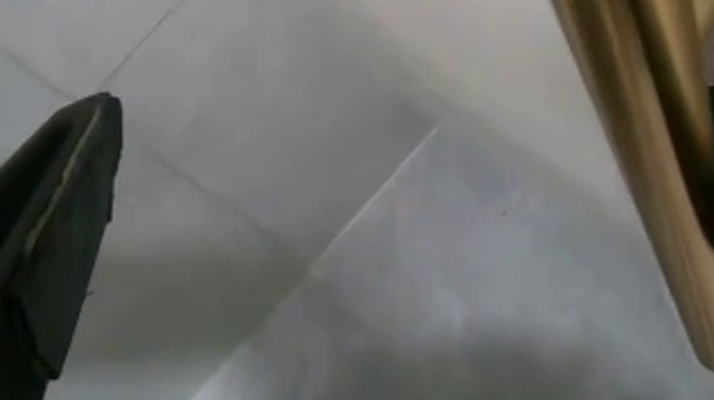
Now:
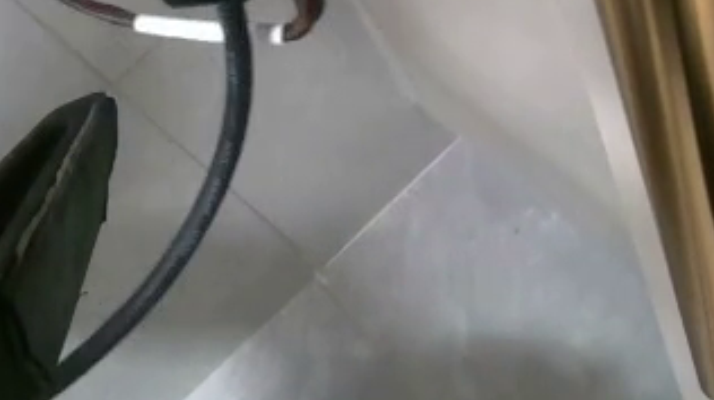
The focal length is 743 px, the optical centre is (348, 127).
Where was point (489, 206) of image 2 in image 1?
[476, 191]
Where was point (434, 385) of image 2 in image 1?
[432, 371]
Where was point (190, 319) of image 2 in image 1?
[188, 323]
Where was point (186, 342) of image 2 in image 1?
[186, 345]
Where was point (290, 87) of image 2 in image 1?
[266, 83]
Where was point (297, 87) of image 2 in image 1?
[273, 82]
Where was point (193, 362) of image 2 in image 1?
[191, 367]
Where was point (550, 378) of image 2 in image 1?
[544, 358]
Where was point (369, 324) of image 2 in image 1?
[365, 315]
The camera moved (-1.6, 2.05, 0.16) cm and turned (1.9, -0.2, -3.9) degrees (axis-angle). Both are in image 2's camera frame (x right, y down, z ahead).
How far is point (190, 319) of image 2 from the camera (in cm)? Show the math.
In image 1: (188, 323)
Lens distortion: small
Corrected for the turn = (188, 323) rotated by (-1.9, 0.2, 3.9) degrees = (175, 338)
Parallax in y = 338 − 319 = 19 px
Pixels from centre = 338 − 127 = 211 px
Depth = (focal length × move down − pixels from centre × move ahead) / parallax = (743 × 2.05 − 211 × 0.16) / 19 = (1523.15 − 33.76) / 19 = 1489.39 / 19 = 78.4 cm
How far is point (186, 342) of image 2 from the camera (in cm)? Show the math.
In image 1: (186, 345)
Lens distortion: small
Corrected for the turn = (186, 345) rotated by (-1.9, 0.2, 3.9) degrees = (172, 360)
Parallax in y = 360 − 342 = 18 px
Pixels from centre = 360 − 127 = 233 px
Depth = (focal length × move down − pixels from centre × move ahead) / parallax = (743 × 2.05 − 233 × 0.16) / 18 = (1523.15 − 37.28) / 18 = 1485.87 / 18 = 82.5 cm
